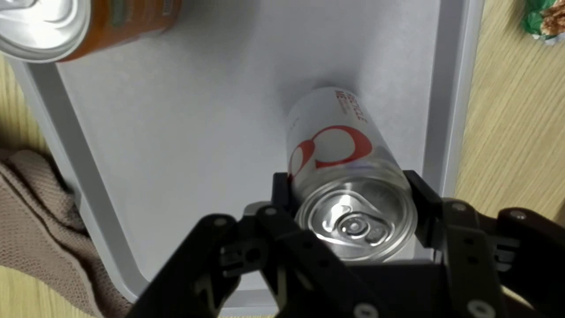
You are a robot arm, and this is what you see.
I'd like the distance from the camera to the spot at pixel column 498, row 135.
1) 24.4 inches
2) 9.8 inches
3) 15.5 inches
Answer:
2)
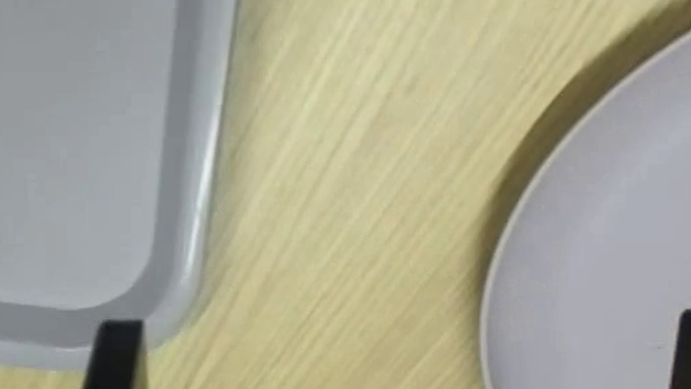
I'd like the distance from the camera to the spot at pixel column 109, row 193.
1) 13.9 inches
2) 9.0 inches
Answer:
1)
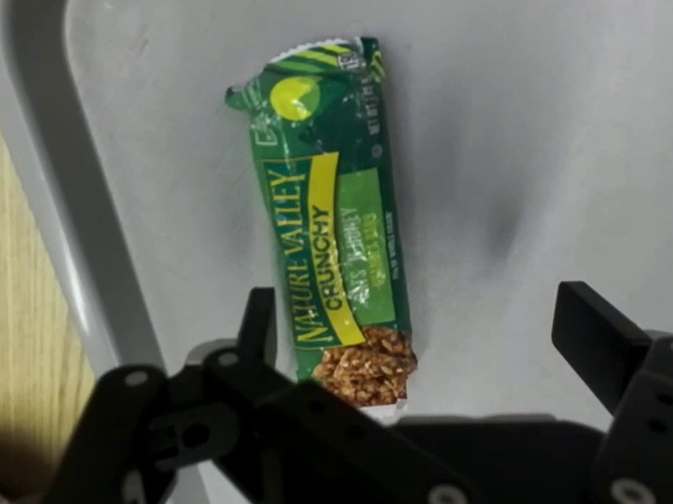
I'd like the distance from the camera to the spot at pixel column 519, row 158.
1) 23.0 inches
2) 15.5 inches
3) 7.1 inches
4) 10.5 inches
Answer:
3)
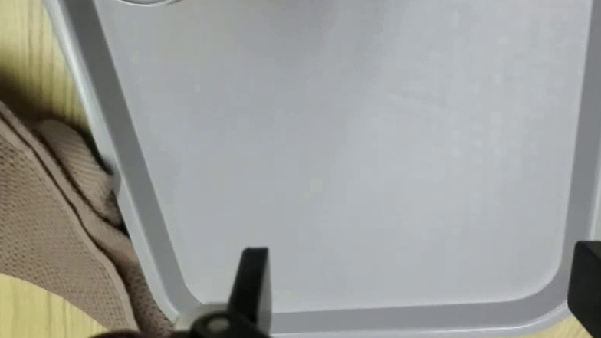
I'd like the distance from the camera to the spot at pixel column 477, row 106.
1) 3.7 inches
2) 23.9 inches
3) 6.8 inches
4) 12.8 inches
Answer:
4)
